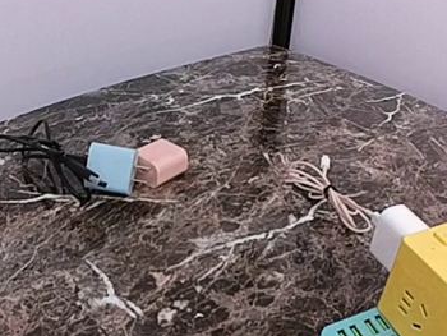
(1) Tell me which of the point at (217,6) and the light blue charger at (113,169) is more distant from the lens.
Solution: The point at (217,6) is deeper.
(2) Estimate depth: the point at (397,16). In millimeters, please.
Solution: It's 761 millimeters away.
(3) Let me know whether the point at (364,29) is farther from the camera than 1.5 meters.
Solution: No.
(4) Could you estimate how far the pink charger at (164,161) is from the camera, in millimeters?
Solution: Roughly 411 millimeters.
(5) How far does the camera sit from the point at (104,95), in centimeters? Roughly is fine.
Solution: The point at (104,95) sits about 60 centimeters away.
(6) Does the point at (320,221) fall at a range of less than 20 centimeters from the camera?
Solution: No.
